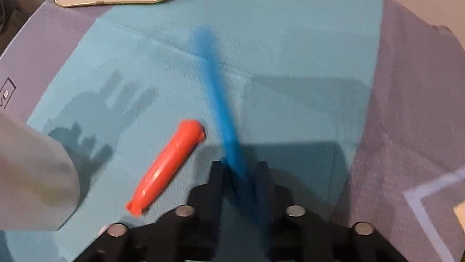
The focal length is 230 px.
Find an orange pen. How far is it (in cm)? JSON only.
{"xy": [168, 167], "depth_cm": 11.9}
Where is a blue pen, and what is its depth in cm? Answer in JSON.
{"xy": [217, 87], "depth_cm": 14.9}
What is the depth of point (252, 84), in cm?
14.9
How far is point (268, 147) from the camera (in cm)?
13.2
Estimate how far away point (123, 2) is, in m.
0.186
